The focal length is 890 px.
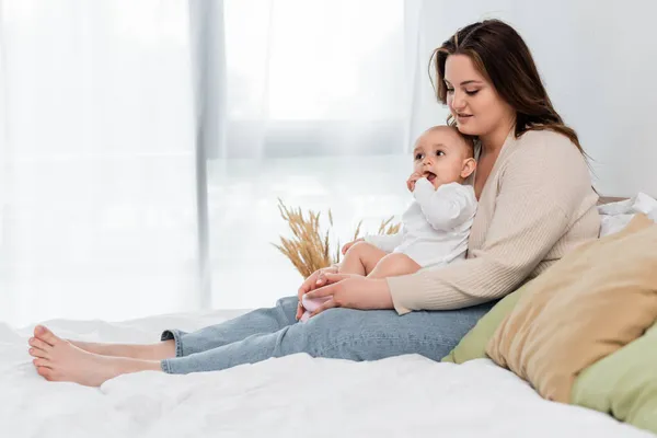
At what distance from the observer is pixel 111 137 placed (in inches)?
139

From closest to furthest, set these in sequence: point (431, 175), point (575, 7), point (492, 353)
point (492, 353)
point (431, 175)
point (575, 7)

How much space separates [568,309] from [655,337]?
197 mm

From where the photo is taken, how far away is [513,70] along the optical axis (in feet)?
6.89

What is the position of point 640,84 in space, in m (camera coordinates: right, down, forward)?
(0.86, -0.37, 2.46)

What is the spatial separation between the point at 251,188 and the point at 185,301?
537mm

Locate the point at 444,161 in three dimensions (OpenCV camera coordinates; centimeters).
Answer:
(28, -14, 218)

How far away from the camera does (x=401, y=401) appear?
1.47 m

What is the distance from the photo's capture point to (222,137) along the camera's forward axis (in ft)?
11.9

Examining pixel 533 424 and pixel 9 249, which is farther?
pixel 9 249

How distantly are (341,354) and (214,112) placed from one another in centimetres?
201

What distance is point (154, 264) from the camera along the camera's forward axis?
360 centimetres

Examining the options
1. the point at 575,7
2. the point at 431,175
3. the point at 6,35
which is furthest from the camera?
the point at 6,35

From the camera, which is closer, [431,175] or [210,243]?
[431,175]

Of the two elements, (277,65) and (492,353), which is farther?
(277,65)

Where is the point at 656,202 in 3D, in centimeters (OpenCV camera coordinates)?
(80, -4, 216)

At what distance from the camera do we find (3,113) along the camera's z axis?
11.2 feet

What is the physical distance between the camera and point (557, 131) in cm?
206

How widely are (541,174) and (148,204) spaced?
2019 millimetres

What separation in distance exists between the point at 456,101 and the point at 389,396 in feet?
2.95

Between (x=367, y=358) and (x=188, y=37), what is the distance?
212 centimetres

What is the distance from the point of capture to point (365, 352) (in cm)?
180

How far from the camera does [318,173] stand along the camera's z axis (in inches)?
148
